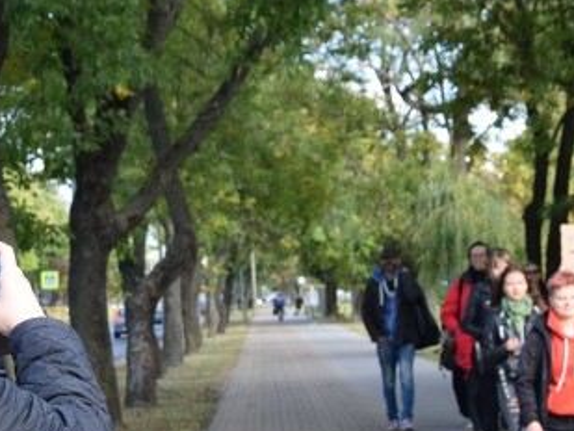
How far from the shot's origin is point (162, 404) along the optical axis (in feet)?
84.7

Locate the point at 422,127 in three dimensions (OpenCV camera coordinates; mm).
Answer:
(2783, -1807, 35132)

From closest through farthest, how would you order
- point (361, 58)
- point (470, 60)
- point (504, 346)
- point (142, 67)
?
point (504, 346) → point (142, 67) → point (470, 60) → point (361, 58)

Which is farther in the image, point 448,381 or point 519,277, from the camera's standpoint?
point 448,381

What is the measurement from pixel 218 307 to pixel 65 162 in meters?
49.4

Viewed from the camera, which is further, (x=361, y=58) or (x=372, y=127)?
(x=372, y=127)

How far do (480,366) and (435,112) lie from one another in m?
9.35

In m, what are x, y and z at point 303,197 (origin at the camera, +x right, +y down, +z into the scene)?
(0.33, -0.34, 33.24)

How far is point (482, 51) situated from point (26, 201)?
7076 millimetres

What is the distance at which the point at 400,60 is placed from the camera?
35128 millimetres

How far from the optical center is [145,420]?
73.4 feet

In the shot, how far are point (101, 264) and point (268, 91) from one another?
34.1 feet

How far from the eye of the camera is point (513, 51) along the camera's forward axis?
860 inches

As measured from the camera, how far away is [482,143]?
2622 cm

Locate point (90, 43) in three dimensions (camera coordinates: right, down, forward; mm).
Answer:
(-2061, -1797, 18295)

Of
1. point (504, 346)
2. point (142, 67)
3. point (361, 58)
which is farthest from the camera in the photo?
point (361, 58)

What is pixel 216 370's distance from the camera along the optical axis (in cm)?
3680

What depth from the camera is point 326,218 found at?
3707 centimetres

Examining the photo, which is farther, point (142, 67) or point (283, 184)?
point (283, 184)

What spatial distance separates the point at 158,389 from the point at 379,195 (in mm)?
14073

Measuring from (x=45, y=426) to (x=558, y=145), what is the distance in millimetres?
22183

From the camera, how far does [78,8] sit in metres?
17.8

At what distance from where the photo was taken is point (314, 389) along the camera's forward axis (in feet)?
93.1
